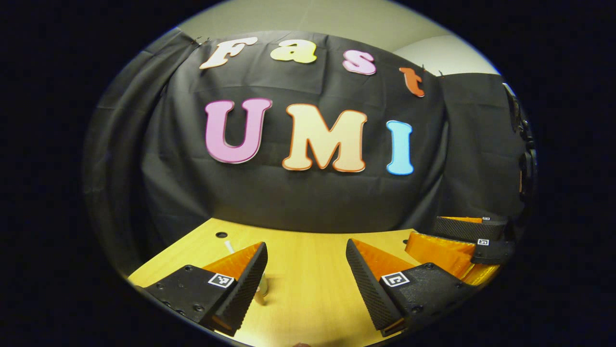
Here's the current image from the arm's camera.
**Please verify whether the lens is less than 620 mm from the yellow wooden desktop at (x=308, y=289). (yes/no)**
Yes

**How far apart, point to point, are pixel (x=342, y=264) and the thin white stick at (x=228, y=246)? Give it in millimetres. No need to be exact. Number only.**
421

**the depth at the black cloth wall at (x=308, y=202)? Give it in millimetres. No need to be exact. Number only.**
644

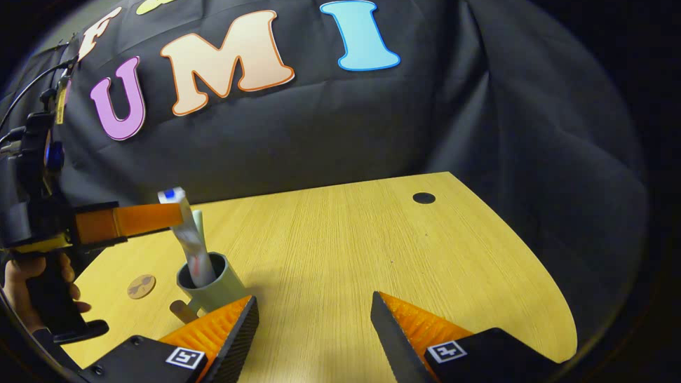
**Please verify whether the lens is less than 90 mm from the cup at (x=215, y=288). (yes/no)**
No

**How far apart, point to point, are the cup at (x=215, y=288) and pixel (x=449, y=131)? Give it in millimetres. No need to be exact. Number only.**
704

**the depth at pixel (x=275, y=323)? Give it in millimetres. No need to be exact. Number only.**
242

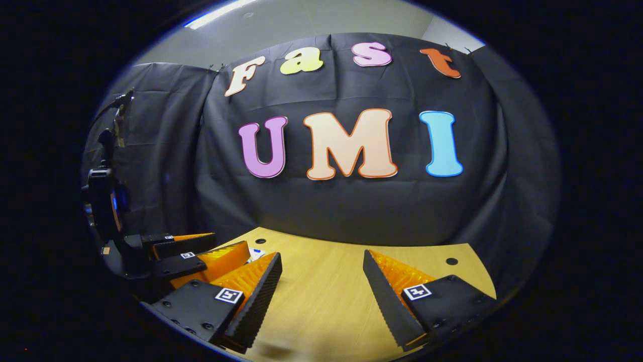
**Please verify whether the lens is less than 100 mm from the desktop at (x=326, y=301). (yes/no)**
No

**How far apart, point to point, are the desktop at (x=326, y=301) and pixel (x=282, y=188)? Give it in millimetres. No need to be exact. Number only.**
538

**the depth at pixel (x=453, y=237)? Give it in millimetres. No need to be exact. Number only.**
480

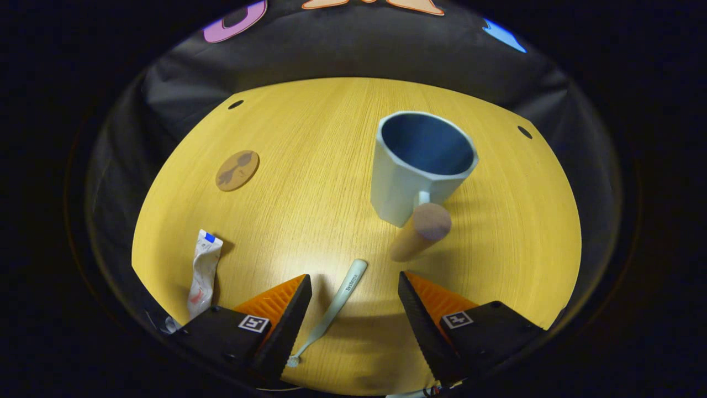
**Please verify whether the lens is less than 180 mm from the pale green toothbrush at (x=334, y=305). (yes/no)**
Yes

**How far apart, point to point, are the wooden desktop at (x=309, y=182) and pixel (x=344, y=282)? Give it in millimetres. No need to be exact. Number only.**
140

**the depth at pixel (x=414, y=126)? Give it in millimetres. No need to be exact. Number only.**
138

